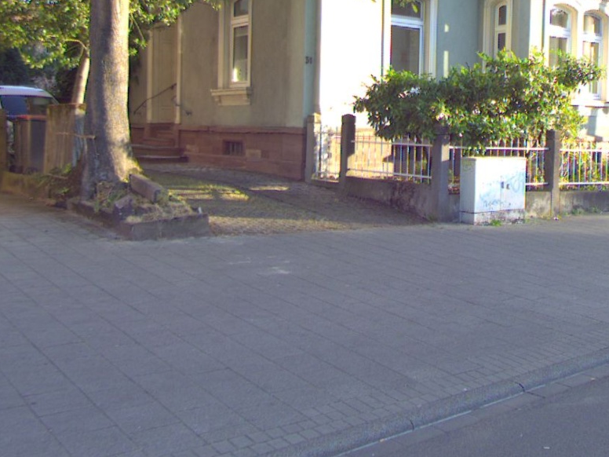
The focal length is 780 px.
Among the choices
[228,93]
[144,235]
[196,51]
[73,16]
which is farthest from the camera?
[196,51]

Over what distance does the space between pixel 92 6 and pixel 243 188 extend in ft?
13.7

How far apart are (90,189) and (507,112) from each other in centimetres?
602

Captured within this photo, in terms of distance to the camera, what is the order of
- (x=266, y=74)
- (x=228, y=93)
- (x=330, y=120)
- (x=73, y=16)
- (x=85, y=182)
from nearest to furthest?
1. (x=85, y=182)
2. (x=73, y=16)
3. (x=330, y=120)
4. (x=266, y=74)
5. (x=228, y=93)

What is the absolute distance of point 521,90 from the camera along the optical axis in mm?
11373

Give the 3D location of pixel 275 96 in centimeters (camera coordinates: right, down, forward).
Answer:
(-56, -249, 1516)

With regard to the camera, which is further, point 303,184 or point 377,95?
point 303,184

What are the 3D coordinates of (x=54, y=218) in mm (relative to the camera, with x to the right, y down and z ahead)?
(-3052, -132, 9866)

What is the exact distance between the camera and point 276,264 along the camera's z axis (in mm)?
7903

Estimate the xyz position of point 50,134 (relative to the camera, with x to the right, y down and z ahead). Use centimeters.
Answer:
(-394, -143, 1240)

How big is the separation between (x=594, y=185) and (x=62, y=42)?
31.1 feet

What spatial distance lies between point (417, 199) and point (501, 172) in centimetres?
134

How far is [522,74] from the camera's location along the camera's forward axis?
11257mm

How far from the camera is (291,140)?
47.8 ft

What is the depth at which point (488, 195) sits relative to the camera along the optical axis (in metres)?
11.4

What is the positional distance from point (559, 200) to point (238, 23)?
7764mm

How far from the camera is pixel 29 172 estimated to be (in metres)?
13.2

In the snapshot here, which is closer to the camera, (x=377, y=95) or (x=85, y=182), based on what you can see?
(x=85, y=182)

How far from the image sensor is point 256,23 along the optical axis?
51.0ft

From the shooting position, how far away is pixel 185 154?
18161 millimetres

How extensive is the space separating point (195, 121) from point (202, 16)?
7.55 ft

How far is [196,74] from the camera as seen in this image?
1788 cm

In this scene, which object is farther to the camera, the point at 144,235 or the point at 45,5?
the point at 45,5
